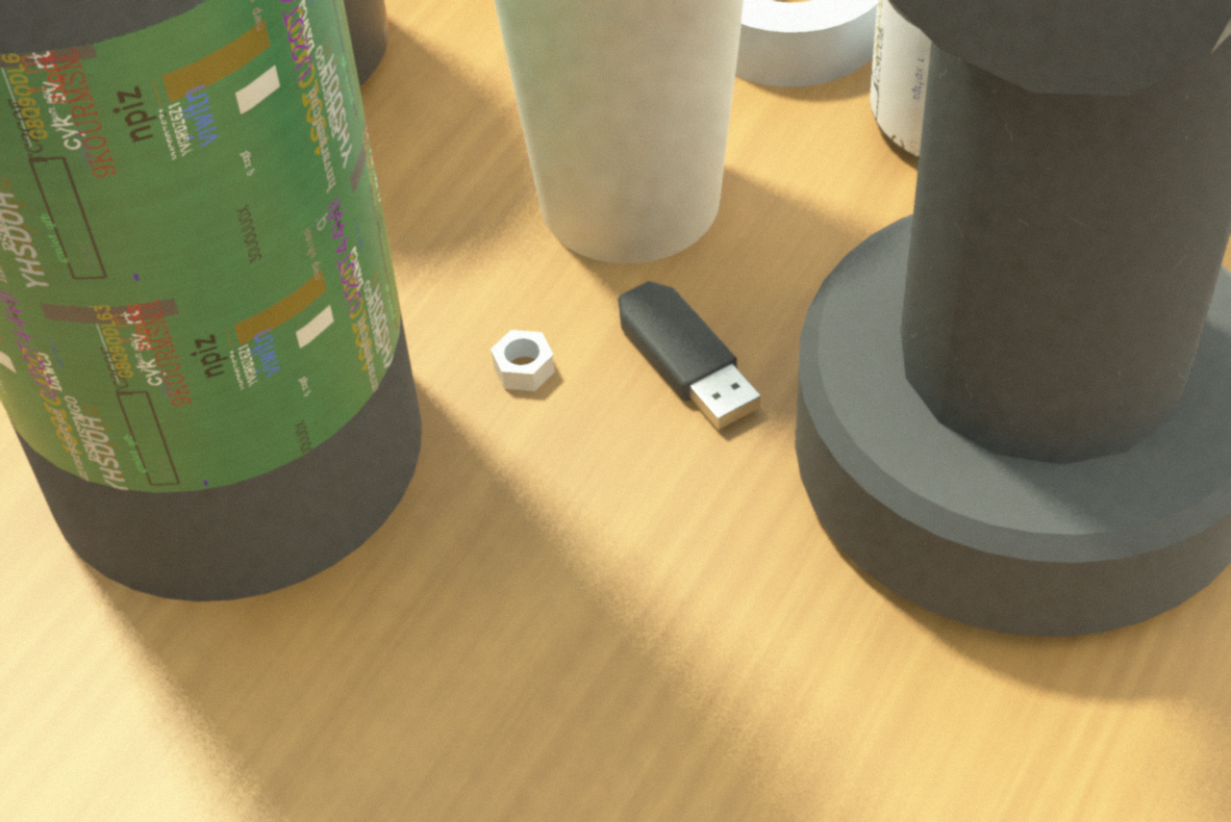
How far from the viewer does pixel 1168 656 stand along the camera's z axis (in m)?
0.408

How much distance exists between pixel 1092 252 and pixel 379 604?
0.564 ft

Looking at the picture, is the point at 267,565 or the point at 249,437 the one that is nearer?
the point at 249,437

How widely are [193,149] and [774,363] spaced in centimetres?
17.5

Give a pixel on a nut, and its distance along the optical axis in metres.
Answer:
(522, 348), 0.467 metres

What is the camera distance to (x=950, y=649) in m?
0.412

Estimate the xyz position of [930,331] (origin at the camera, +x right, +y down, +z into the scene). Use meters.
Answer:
(0.064, -0.016, 0.393)

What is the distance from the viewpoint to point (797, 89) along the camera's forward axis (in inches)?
20.70

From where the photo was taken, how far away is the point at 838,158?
20.00 inches

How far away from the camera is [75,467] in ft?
1.304

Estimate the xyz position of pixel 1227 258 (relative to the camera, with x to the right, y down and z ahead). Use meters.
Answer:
(0.151, -0.038, 0.480)

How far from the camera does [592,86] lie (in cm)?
43.6

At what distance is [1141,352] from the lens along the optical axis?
1.228 feet

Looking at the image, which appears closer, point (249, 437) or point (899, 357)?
point (249, 437)

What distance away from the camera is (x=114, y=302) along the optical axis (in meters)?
0.353

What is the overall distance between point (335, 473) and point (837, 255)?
0.146 metres

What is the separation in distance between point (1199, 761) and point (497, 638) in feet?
0.483

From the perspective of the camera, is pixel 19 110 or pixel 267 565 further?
pixel 267 565
